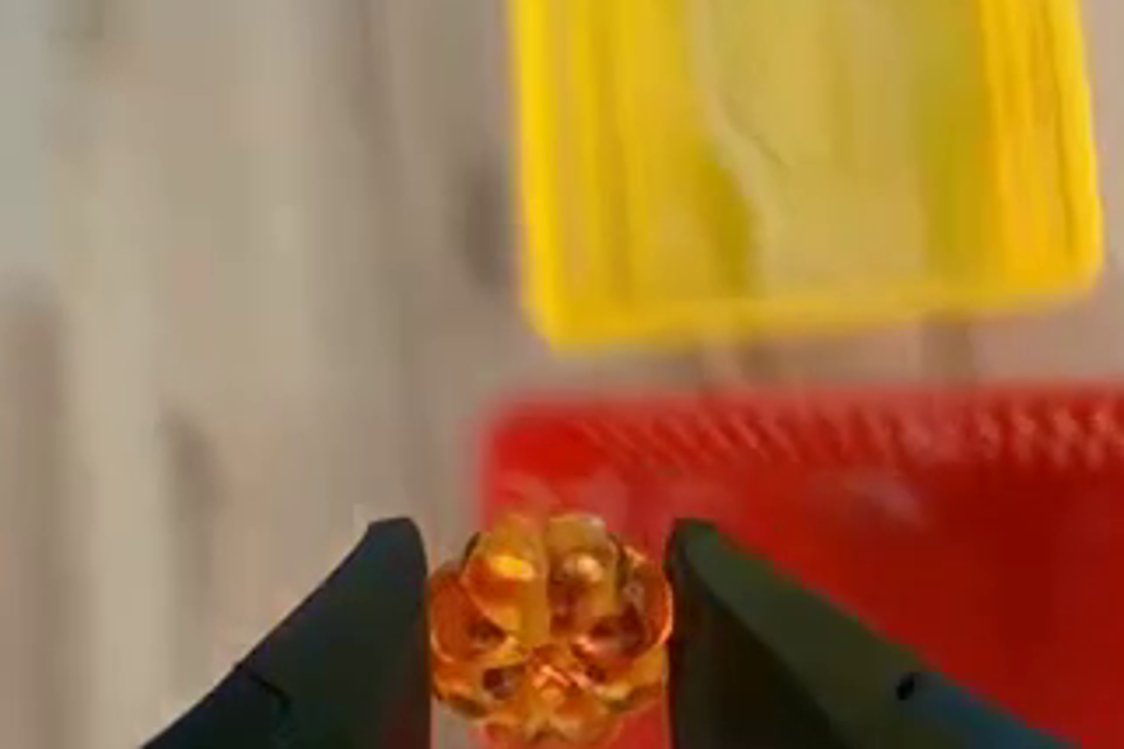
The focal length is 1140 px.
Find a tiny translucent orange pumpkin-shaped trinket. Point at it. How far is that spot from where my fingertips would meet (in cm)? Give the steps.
Where the fingertips would meet: pixel (570, 570), depth ≈ 10.9 cm
Tiny translucent orange pumpkin-shaped trinket: pixel (551, 635), depth ≈ 9.7 cm
Ahead = object depth - fingertip depth = 9.7 - 10.9 = -1.2 cm
Right of the fingertips ≈ -0.3 cm
Down from the fingertips ≈ 0.4 cm
Distance = √(ahead² + right² + down²) = √((-1.2)² + (-0.3)² + 0.4²) = 1.3 cm
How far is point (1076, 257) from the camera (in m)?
0.205
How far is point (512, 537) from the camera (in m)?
0.102
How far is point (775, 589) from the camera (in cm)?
8.9
